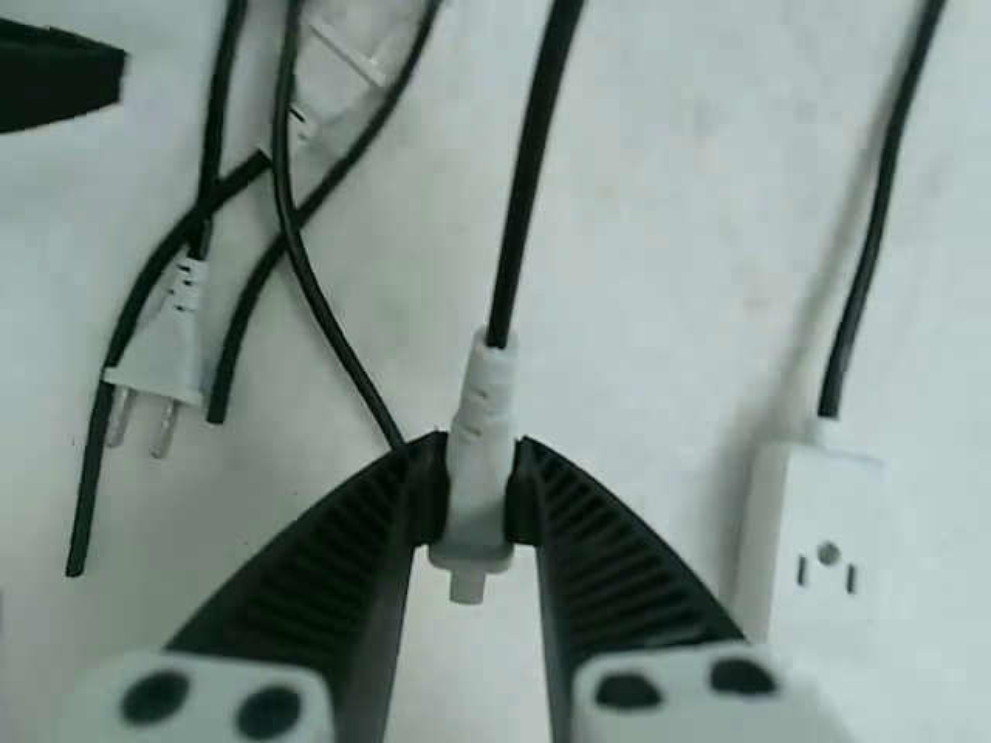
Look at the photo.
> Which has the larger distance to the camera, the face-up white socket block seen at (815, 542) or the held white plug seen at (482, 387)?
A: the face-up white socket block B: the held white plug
A
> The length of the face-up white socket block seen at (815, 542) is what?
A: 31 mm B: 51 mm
B
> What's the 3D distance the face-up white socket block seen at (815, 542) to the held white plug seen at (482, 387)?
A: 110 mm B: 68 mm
A
